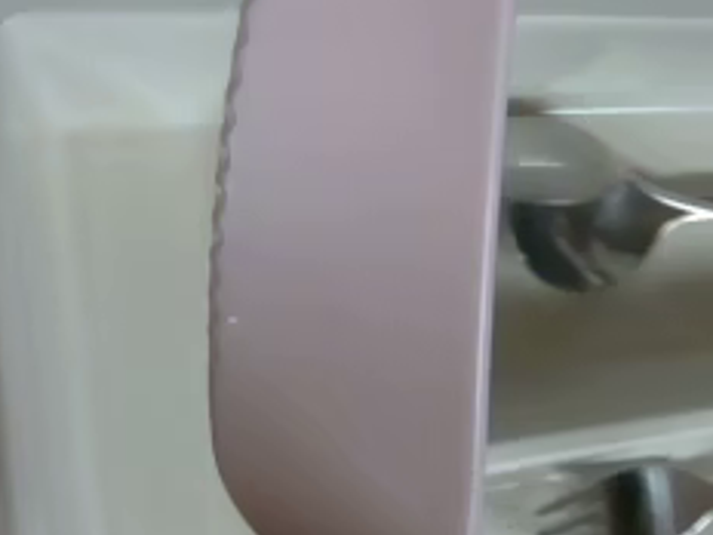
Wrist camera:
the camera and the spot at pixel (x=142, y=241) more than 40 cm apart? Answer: No.
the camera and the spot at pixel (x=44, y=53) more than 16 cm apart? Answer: Yes.
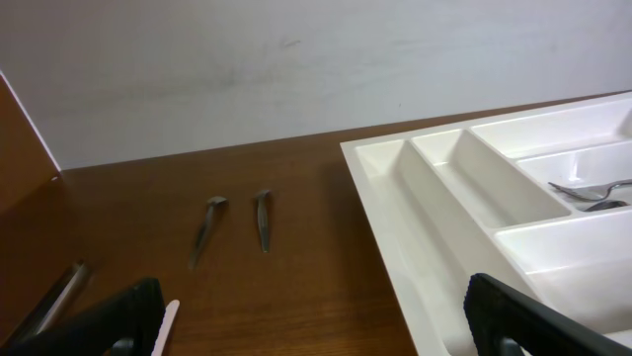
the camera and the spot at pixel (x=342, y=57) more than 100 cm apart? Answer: No.
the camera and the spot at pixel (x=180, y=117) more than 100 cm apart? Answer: No.
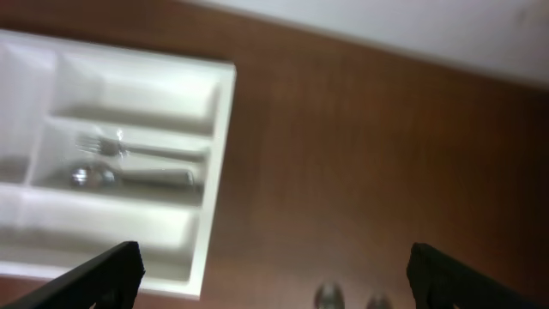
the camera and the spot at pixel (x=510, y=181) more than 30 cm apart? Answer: Yes.
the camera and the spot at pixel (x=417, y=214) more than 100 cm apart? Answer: No.
